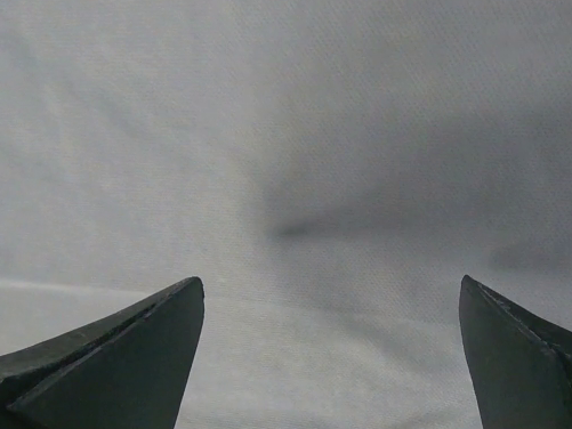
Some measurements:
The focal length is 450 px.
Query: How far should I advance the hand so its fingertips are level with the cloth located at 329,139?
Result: 4 cm
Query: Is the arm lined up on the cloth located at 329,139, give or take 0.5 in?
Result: no
